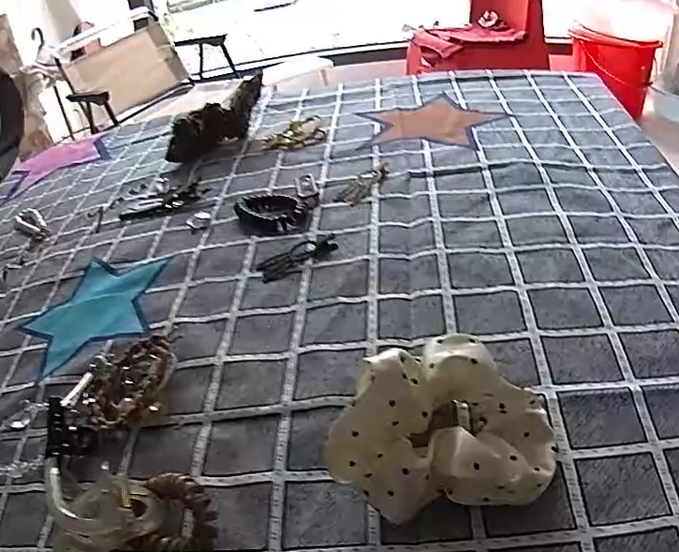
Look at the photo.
Is point (71, 43) nearer than 70 cm to the camera or not?
A. No
B. Yes
Answer: A
How much further from the camera does point (564, 45) appear to be than point (70, 470)?
A. 156.3 cm
B. 267.0 cm
Answer: A
distance camera point (606, 431)
A. 10.7 cm
B. 23.2 cm
Answer: B
depth of point (180, 99) relative to point (449, 157), how much more
A. 133.3 cm
B. 15.9 cm
C. 32.3 cm
D. 65.6 cm
Answer: A
